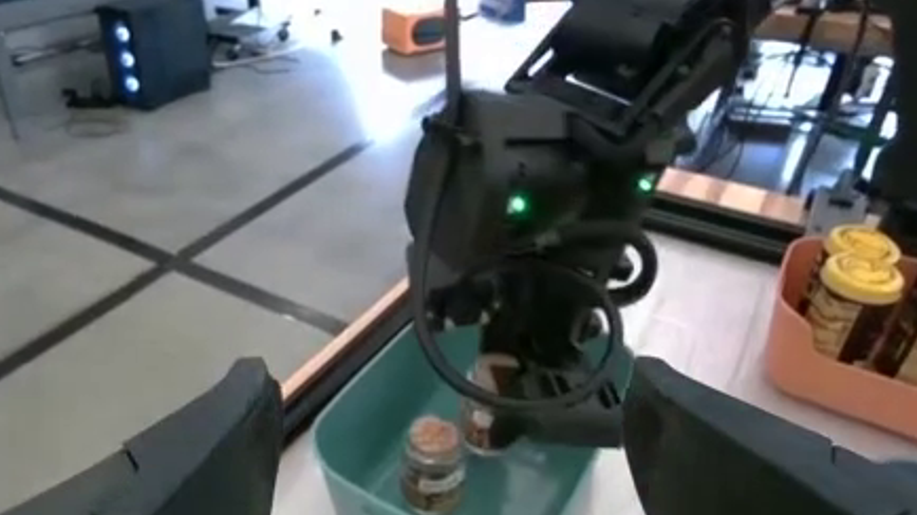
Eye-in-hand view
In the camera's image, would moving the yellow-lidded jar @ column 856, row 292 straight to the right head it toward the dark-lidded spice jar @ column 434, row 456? no
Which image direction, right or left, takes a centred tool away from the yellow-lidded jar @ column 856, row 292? left
